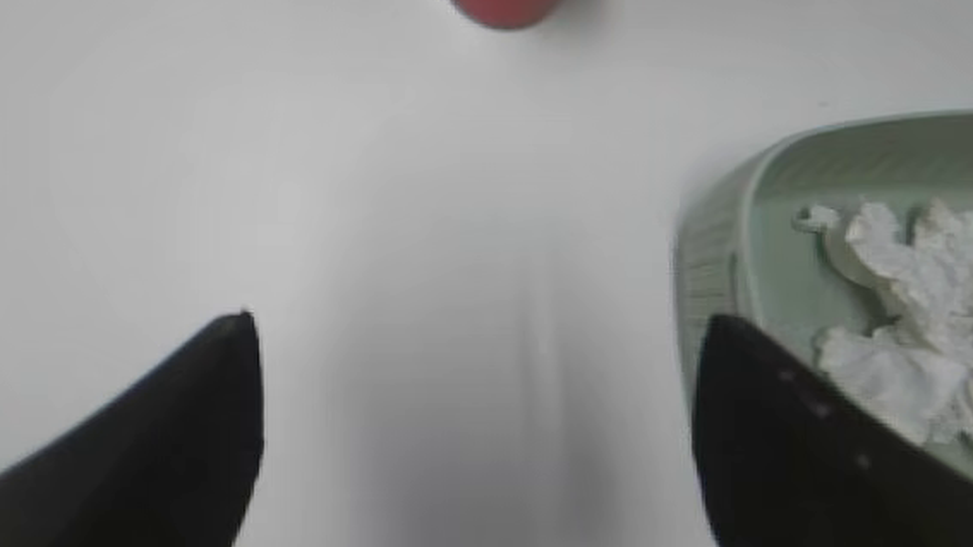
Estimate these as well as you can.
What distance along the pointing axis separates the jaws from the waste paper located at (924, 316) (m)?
about 0.212 m
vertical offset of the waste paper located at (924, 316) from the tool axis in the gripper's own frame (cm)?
11.8 cm down
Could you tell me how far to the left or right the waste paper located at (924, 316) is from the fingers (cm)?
19.1 cm to the right
